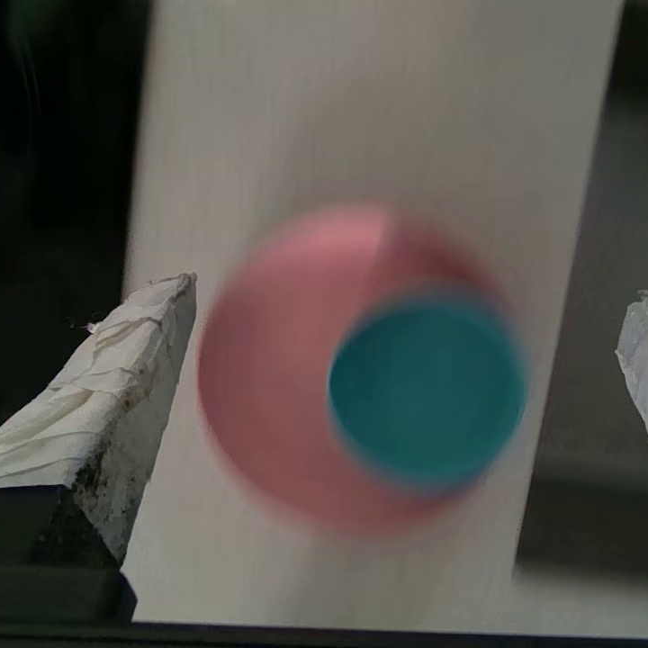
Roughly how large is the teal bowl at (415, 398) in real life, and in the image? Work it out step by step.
True size: about 12.1 cm
Edge pixels: (340, 436), (518, 347)
Size in pixels = sqrt((518 - 340)^2 + (436 - 347)^2) = 199 px
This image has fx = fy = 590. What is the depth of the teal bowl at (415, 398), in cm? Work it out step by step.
Distance from the camera = focal length * true size / size in pixels = 590 * 12.1 / 199 = 35.9 cm
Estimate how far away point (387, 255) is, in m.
0.36
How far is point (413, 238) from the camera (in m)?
0.36
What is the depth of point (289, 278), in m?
0.36
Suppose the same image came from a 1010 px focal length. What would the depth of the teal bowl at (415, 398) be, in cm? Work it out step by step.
Distance from the camera = focal length * true size / size in pixels = 1010 * 12.1 / 199 = 61.4 cm
